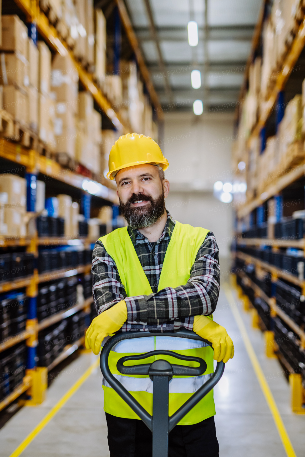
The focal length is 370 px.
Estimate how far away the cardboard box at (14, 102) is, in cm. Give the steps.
Endpoints: (4, 85), (25, 123)
Physical size ≈ 40.1 cm
Size in the image = √((25 - 4)² + (123 - 85)²) = 43 px
Depth = focal length × physical size / size in the image = 370 × 40.1 / 43 = 345.0 cm
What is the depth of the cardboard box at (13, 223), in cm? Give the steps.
Endpoints: (15, 208), (15, 235)
Physical size ≈ 26.6 cm
Size in the image = 235 - 208 = 27 px
Depth = focal length × physical size / size in the image = 370 × 26.6 / 27 = 364.5 cm
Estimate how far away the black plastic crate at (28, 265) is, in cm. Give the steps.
Endpoints: (29, 252), (30, 274)
Physical size ≈ 22.8 cm
Size in the image = √((30 - 29)² + (274 - 252)²) = 22 px
Depth = focal length × physical size / size in the image = 370 × 22.8 / 22 = 383.5 cm
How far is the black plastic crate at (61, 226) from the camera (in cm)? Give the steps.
Endpoints: (60, 217), (61, 236)
Physical size ≈ 24.9 cm
Size in the image = √((61 - 60)² + (236 - 217)²) = 19 px
Depth = focal length × physical size / size in the image = 370 × 24.9 / 19 = 484.9 cm
